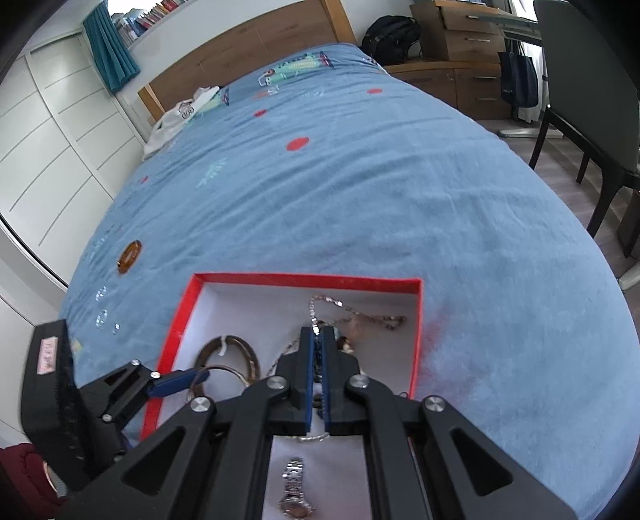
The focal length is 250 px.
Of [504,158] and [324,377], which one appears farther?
[504,158]

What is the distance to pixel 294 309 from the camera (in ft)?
0.643

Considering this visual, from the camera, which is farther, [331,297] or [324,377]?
[331,297]

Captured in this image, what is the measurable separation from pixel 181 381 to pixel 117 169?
1905 mm

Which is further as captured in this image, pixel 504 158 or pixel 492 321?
pixel 504 158

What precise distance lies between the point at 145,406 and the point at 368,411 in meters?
0.246

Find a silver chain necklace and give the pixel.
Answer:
[340, 304]

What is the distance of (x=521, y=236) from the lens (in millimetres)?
155

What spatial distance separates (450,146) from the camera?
256 mm

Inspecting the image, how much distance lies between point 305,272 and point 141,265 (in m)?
0.319

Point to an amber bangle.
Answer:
[129, 256]

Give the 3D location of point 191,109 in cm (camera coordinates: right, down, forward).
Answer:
(-70.7, -90.4, 103.6)

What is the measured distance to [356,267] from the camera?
7.76 inches

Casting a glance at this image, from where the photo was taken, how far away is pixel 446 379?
125mm

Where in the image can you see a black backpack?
[392,36]

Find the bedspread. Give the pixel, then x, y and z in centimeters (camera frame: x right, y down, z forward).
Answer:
[360, 199], at (4.5, -7.1, 24.2)

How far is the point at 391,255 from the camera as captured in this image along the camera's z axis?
0.624 feet

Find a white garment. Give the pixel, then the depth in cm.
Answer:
(184, 112), 103.7 cm

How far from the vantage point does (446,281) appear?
0.527 feet

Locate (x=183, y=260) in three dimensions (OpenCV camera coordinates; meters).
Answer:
(-0.179, -0.011, 0.296)

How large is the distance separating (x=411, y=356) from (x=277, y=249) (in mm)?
163

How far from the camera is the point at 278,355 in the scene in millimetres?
182

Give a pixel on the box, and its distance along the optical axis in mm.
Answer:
(303,277), 171 mm
